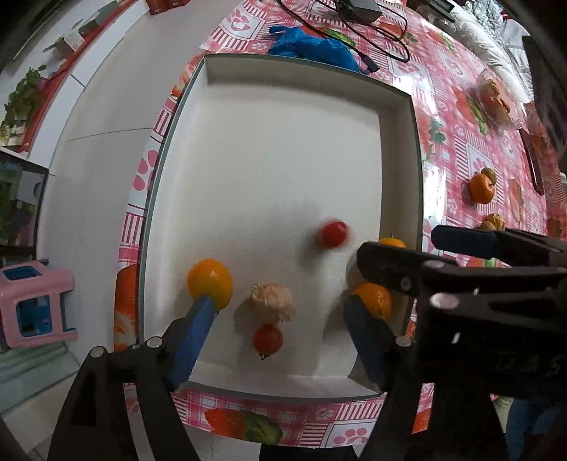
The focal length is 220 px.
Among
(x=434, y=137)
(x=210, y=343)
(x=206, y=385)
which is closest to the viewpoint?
(x=206, y=385)

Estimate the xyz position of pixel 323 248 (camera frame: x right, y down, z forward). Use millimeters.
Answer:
(37, 6, 177)

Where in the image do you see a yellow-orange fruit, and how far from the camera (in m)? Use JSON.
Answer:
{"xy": [209, 282], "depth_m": 0.141}

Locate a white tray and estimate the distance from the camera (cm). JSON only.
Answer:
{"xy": [283, 149], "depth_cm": 17.9}

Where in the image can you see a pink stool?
[33, 305]

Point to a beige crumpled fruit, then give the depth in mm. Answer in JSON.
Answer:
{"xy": [271, 302], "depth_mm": 148}

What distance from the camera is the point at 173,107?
0.520ft

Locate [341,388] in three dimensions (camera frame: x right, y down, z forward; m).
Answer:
(0.056, 0.131, 0.157)

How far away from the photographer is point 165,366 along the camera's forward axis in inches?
2.45

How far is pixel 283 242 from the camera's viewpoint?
17.6cm

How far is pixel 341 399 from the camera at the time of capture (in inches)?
5.64

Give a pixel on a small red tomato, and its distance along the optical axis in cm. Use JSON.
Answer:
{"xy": [268, 339], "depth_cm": 15.3}

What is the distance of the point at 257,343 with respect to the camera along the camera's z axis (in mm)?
153

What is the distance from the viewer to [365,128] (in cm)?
18.3

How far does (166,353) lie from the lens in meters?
0.068

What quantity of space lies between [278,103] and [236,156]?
0.232ft

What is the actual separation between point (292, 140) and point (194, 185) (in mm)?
95

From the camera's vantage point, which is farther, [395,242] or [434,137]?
[434,137]

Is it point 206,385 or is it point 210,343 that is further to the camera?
point 210,343

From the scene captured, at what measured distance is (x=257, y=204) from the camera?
17.6 centimetres

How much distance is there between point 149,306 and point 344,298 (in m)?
0.164

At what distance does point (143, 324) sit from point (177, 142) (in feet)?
0.498
